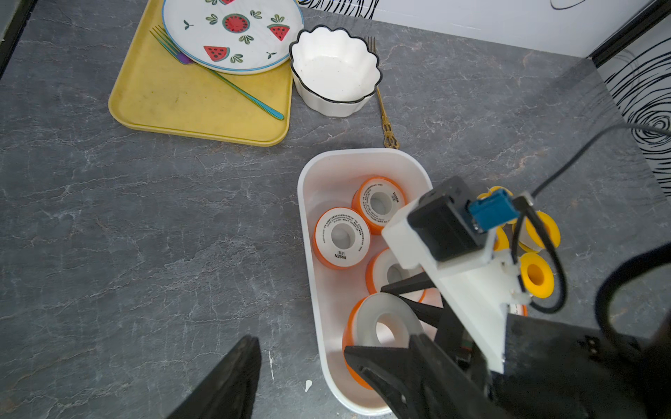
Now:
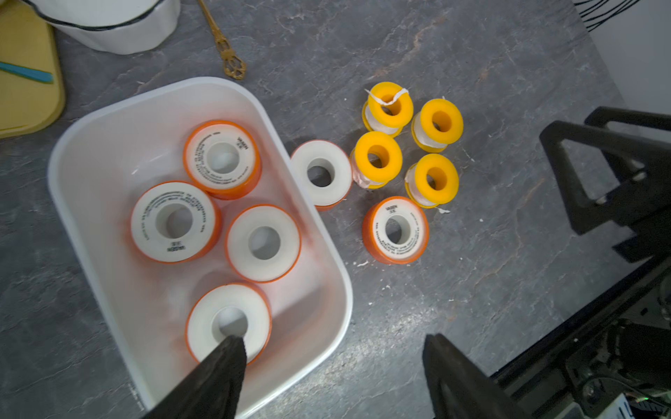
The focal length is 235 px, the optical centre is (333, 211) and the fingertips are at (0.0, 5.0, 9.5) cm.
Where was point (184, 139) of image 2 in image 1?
[359, 182]
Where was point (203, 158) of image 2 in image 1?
[368, 199]
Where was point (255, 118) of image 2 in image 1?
[414, 184]
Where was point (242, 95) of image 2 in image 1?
[417, 168]
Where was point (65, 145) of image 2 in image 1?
[310, 166]
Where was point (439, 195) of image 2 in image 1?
[536, 288]
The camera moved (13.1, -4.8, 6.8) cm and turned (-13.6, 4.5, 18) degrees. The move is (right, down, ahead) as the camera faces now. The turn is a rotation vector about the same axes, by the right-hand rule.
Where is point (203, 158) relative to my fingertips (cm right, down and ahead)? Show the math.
Match in image 1: (368, 199)
Lens distortion: small
Corrected for the turn = (368, 199) rotated by (13.6, -4.5, -18) degrees = (336, 135)
Parallax in x = 336 - 203 = 133 px
Pixels from centre = 336 - 333 = 3 px
Depth = (focal length * move right - pixels from centre * move ahead) / parallax = (235 * 13.1 - 3 * 6.8) / 133 = (3078.5 - 20.4) / 133 = 3058.1 / 133 = 23.0 cm
Right of the camera ≈ -12.7 cm
Down from the camera ≈ -4.8 cm
Offset = (right, down, depth) - fingertips = (-12.7, -4.8, 23.0) - (0.0, 5.0, 9.5) = (-12.7, -9.8, 13.5) cm
Between the fingers? no
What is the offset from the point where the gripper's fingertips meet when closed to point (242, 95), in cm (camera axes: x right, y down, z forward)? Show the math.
Match in image 1: (417, 168)
Lens distortion: small
Corrected for the turn = (417, 168) rotated by (13.6, -4.5, -18) degrees = (376, 86)
Parallax in x = 376 - 242 = 134 px
Pixels from centre = 376 - 333 = 43 px
Depth = (focal length * move right - pixels from centre * move ahead) / parallax = (235 * 13.1 - 43 * 6.8) / 134 = (3078.5 - 292.4) / 134 = 2786.1 / 134 = 20.8 cm
Right of the camera ≈ -8.0 cm
Down from the camera ≈ -9.6 cm
Offset = (right, down, depth) - fingertips = (-8.0, -9.6, 20.8) - (0.0, 5.0, 9.5) = (-8.0, -14.6, 11.3) cm
Between the fingers? no
